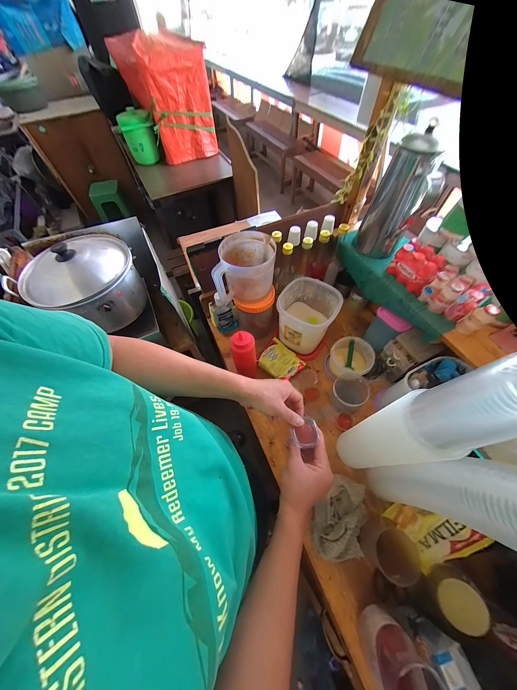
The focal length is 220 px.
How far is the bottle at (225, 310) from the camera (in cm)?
73.0
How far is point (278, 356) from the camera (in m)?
0.702
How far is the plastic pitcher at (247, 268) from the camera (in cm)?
60.5
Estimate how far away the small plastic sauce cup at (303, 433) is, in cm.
40.3
